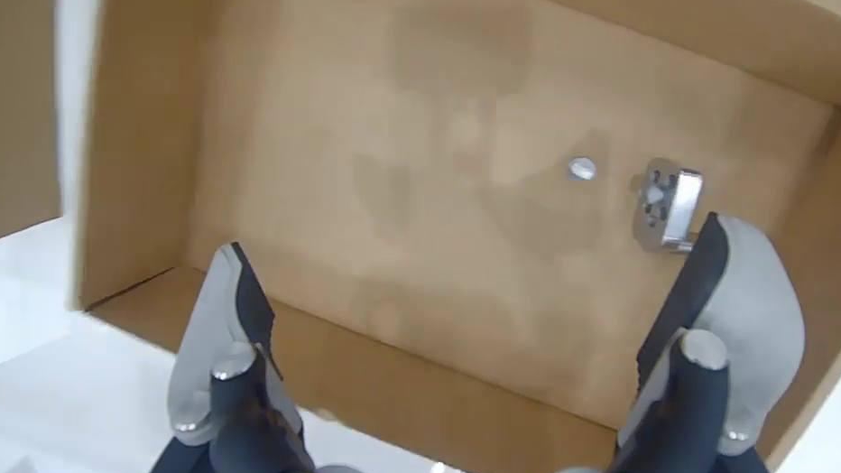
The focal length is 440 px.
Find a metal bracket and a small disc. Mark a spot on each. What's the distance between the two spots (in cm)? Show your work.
Metal bracket: at (668, 204), depth ≈ 19.7 cm
Small disc: at (581, 168), depth ≈ 21.4 cm
Difference across the image ≈ 3.9 cm
Depth difference = 21.4 − 19.7 = 1.7 cm
Total distance = √(difference across the image² + depth difference²) = √(3.9² + 1.7²) = 4.3 cm
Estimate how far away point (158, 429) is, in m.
0.294
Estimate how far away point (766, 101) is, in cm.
20.2
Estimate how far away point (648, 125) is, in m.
0.210
